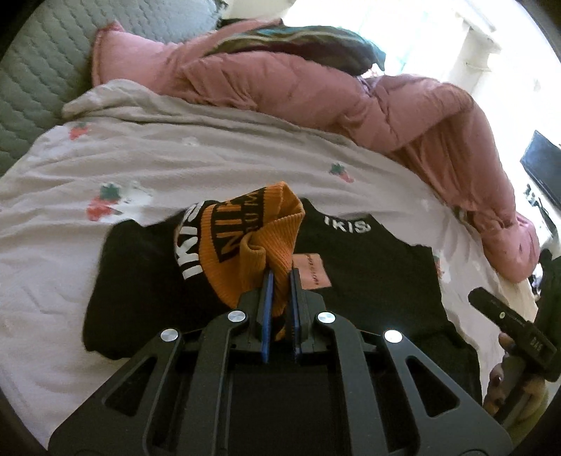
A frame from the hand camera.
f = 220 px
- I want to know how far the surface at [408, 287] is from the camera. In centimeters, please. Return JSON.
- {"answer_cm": 27.8}
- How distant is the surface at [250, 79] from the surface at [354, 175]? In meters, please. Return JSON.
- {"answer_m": 0.319}
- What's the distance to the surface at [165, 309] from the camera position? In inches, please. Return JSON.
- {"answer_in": 6.0}
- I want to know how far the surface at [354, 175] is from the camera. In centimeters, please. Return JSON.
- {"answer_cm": 46.3}
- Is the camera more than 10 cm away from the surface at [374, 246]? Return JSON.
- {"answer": true}
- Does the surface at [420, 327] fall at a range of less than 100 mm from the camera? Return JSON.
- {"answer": false}
